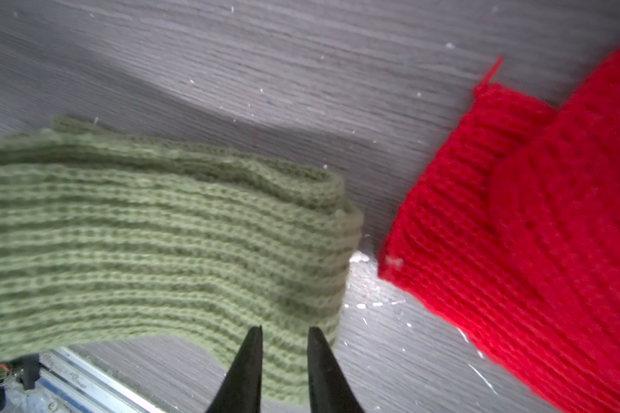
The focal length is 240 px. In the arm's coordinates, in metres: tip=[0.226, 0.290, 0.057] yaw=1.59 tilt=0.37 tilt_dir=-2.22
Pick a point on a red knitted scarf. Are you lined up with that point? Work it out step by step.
Red knitted scarf: at (531, 227)
Going straight down, the gripper lands at: (318, 276)
Offset right in the picture ≈ 0.076 m
Offset up in the picture ≈ 0.046 m
Picture right, in the arm's axes = (cos(yaw), sin(yaw)) = (cos(1.59), sin(1.59)) = (-0.019, 1.000)
Picture up, in the arm's axes = (-sin(yaw), cos(yaw)) = (-1.000, -0.019)
Move = offset right × picture right + offset up × picture up = 0.076 × (-0.019, 1.000) + 0.046 × (-1.000, -0.019) = (-0.047, 0.075) m
New position = tip + move = (0.226, 0.290) + (-0.047, 0.075) = (0.179, 0.365) m
Length of the move = √((-0.047)² + 0.075²) = 0.089 m
Lined up (within 0.02 m)? 0.089 ≥ 0.02, so no
